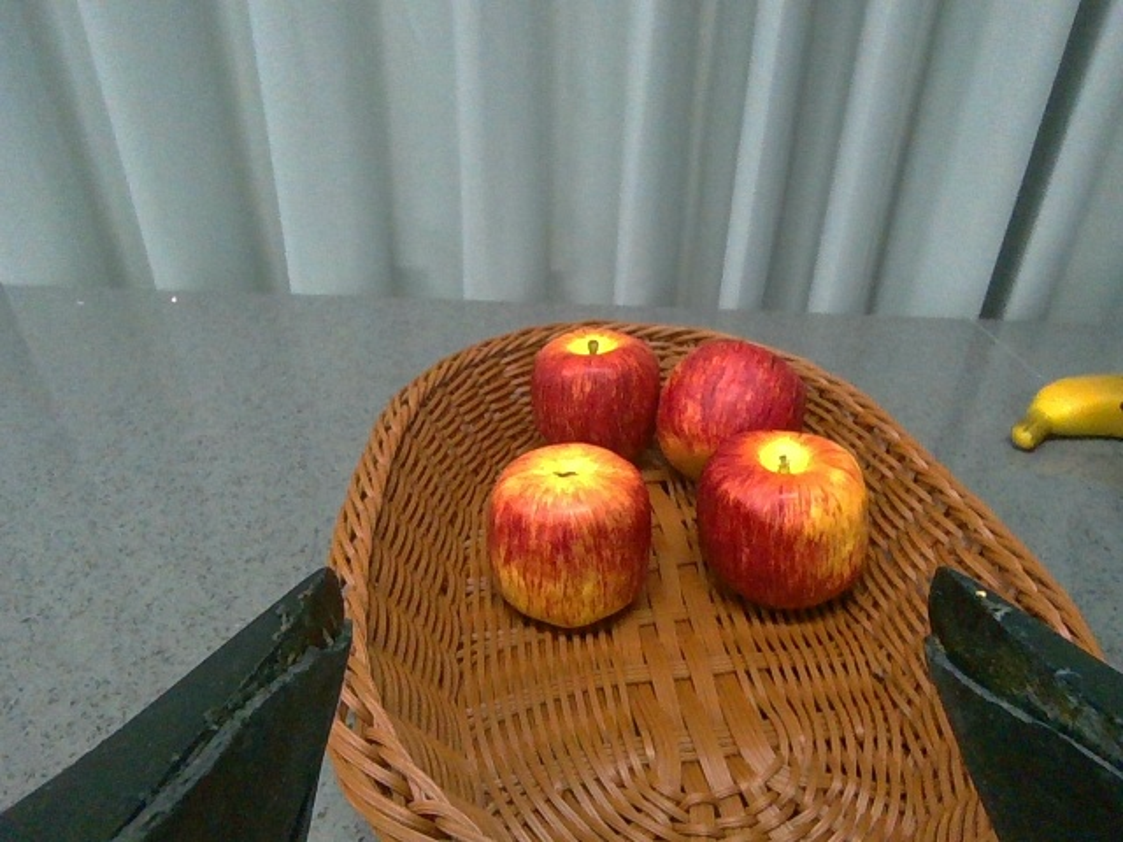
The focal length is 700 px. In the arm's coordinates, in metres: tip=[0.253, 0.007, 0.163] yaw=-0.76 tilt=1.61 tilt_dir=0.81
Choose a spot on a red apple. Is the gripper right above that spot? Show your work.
Red apple: pixel (593, 378)
Where the gripper would land: below the image
Offset right in the image ≈ 0.009 m
Offset up in the image ≈ 0.231 m
Image right, in the arm's axes = (cos(yaw), sin(yaw)) = (cos(-0.76), sin(-0.76)) = (0.725, -0.689)
Image up, in the arm's axes = (-sin(yaw), cos(yaw)) = (0.689, 0.725)
Move = offset right · image right + offset up · image up = 0.009 · (0.725, -0.689) + 0.231 · (0.689, 0.725) = (0.166, 0.161) m
New position = tip + move = (0.253, 0.007) + (0.166, 0.161) = (0.419, 0.168) m
Distance to move = √(0.166² + 0.161²) = 0.231 m
Lined up (within 0.02 m)? 0.231 ≥ 0.02, so no
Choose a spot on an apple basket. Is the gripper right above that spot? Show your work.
Apple basket: pixel (704, 714)
Where the gripper would land: below the image
Offset right in the image ≈ 0.046 m
Offset up in the image ≈ 0.093 m
Image right, in the arm's axes = (cos(yaw), sin(yaw)) = (cos(-0.76), sin(-0.76)) = (0.725, -0.689)
Image up, in the arm's axes = (-sin(yaw), cos(yaw)) = (0.689, 0.725)
Move = offset right · image right + offset up · image up = 0.046 · (0.725, -0.689) + 0.093 · (0.689, 0.725) = (0.097, 0.036) m
New position = tip + move = (0.253, 0.007) + (0.097, 0.036) = (0.350, 0.043) m
Distance to move = √(0.097² + 0.036²) = 0.103 m
Lined up (within 0.02 m)? 0.103 ≥ 0.02, so no
